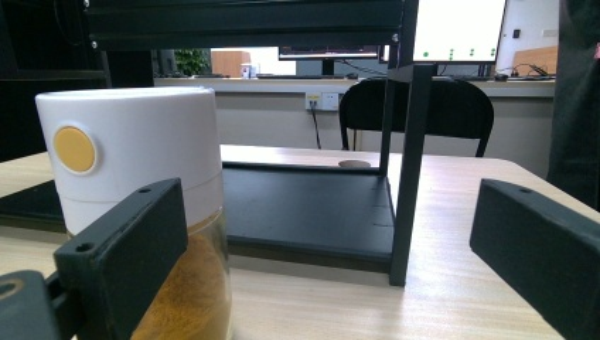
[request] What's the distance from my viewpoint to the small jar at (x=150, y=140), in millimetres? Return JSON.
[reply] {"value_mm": 85}
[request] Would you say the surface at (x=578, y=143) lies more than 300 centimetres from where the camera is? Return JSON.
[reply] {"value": false}
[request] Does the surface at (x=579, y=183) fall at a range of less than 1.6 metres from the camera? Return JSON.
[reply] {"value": true}
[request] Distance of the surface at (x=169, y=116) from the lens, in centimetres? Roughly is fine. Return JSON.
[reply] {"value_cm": 9}
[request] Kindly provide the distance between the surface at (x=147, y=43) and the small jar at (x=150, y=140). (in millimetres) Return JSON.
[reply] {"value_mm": 337}
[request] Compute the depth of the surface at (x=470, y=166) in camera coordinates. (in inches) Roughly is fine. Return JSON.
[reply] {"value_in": 19}
